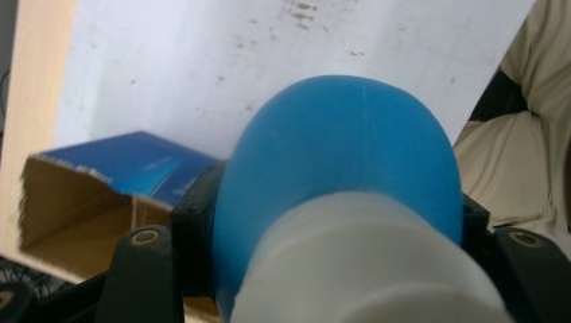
Operator: Let me know the depth of the surface at (318, 111). Report lengths in cm. Round it. Tell me briefly.
Robot: I'd say 9 cm.
Operator: Which of these two is further from the camera: the surface at (57, 125), the surface at (531, 241)? Tell me briefly.
Robot: The surface at (57, 125) is deeper.
Operator: Calculate the distance from the surface at (239, 115) to the surface at (251, 104). Report lengths in cm. Round it. Tell me briefly.
Robot: The distance is about 2 cm.
Operator: Which of the surface at (190, 164) and the surface at (302, 303) is at the greater distance from the camera? Tell me briefly.
Robot: Probably the surface at (190, 164).
Operator: Can you tell how far the surface at (251, 104) is from the camera? Report lengths in cm. Round it. Tell me briefly.
Robot: Maybe 38 cm.
